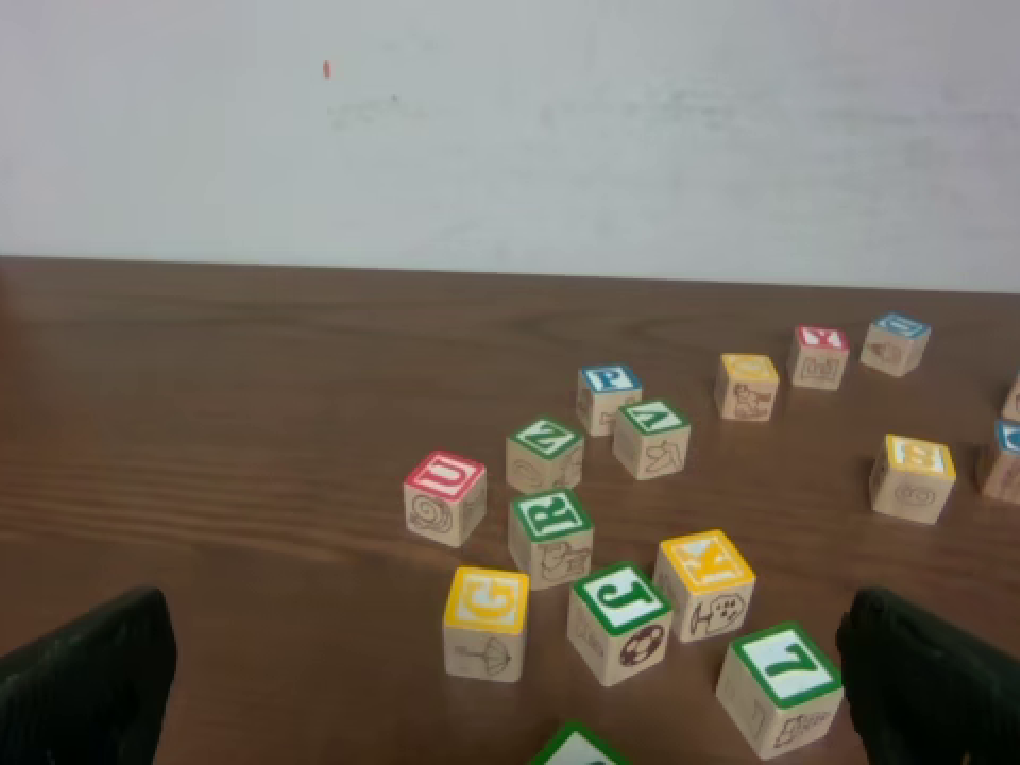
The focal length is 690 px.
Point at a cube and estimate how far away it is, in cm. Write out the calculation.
Pixel: (702, 572)
Edge pixels: (696, 533), (716, 633)
Size in pixels = √((716 − 696)² + (633 − 533)²) = 102 px
Real size ≈ 4.1 cm
Distance from the camera = focal length × real size ÷ size in pixels = 690 × 4.1 ÷ 102 = 27.7 cm
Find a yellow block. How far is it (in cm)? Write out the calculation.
Pixel: (489, 593)
Edge pixels: (449, 596), (525, 604)
Size in pixels = √((525 − 449)² + (604 − 596)²) = 76 px
Real size ≈ 3.0 cm
Distance from the camera = focal length × real size ÷ size in pixels = 690 × 3.0 ÷ 76 = 27.2 cm
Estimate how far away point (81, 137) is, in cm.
59.3
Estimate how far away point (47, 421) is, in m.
0.42
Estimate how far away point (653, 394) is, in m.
0.45
